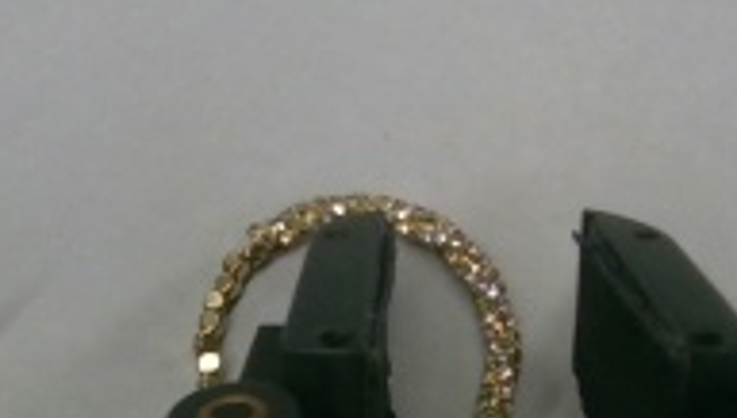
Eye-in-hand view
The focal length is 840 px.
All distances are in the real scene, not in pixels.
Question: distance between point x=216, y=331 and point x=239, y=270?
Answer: 9mm

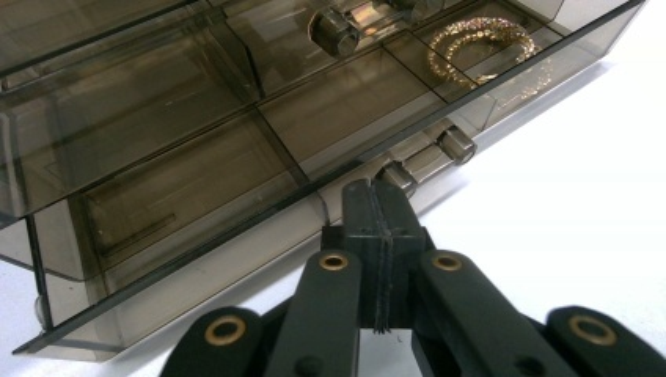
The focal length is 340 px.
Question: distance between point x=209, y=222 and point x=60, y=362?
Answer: 59mm

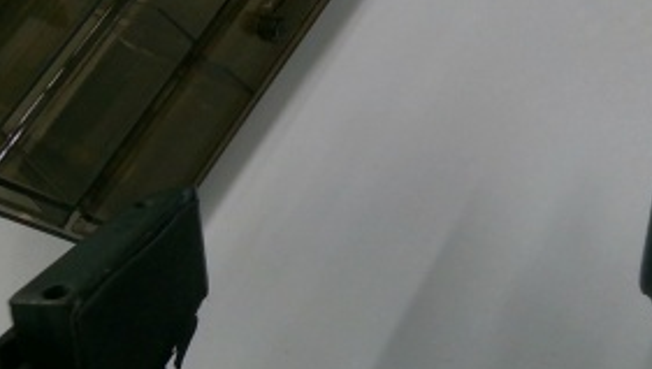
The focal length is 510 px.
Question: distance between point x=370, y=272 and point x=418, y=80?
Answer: 71mm

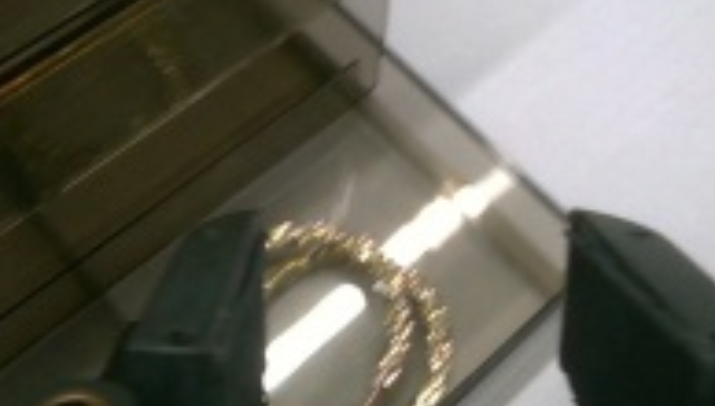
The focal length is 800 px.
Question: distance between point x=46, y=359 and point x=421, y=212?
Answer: 86mm

